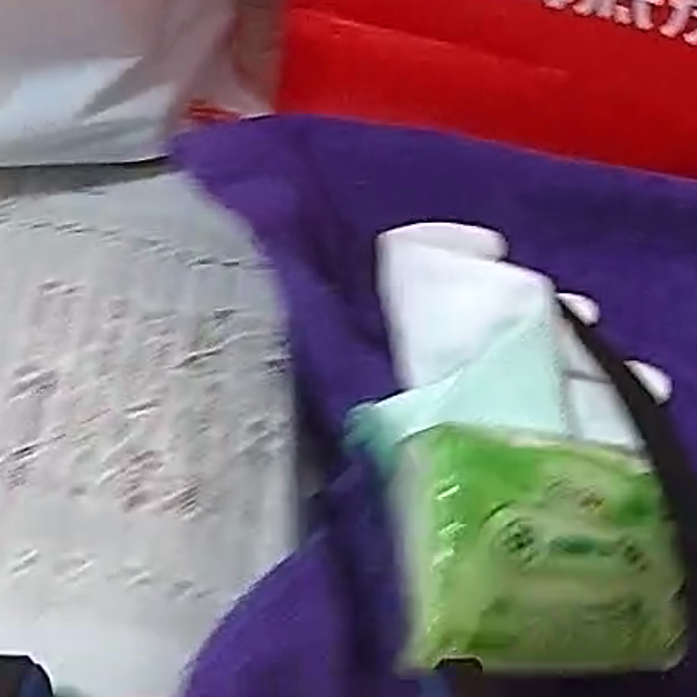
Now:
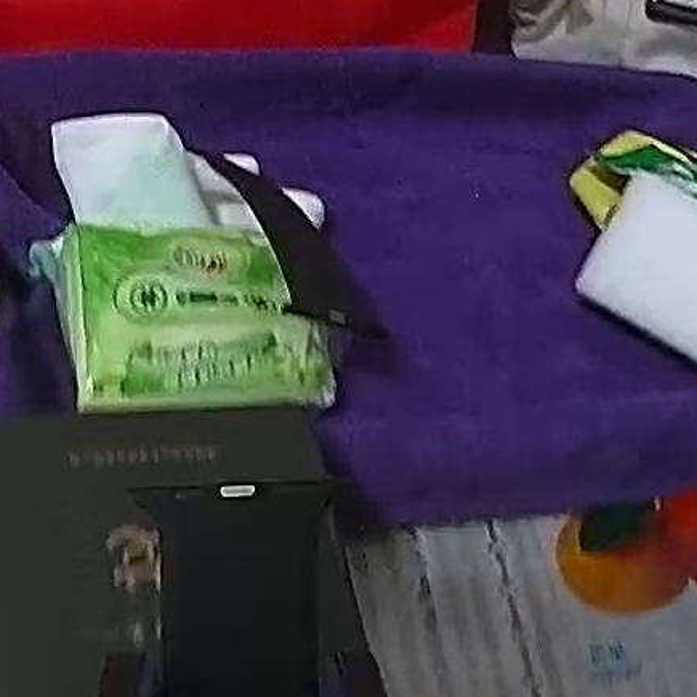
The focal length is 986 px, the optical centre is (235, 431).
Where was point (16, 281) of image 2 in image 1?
[327, 444]
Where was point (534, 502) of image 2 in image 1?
out of view
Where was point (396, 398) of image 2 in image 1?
out of view
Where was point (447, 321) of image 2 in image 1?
out of view
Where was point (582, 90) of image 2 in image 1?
out of view
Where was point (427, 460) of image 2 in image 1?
out of view
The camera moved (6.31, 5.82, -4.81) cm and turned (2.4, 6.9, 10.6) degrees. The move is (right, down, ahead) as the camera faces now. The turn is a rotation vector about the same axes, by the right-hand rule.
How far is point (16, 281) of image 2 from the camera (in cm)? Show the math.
Same point in image 1: (327, 444)
Lens distortion: small
Corrected for the turn = (327, 444) rotated by (-2.4, -6.9, -10.6) degrees = (213, 479)
Parallax in y = 479 - 281 = 198 px
Pixels from centre = 479 - 431 = 48 px
Depth = (focal length × move down - pixels from centre × move ahead) / parallax = (986 × 5.82 - 48 × (-4.81)) / 198 = (5738.52 - (-230.88)) / 198 = 5969.4 / 198 = 30.1 cm
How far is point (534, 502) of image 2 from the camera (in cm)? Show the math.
Same point in image 1: out of view, so can't triangulate
Depth by eye ≈ 27.3 cm
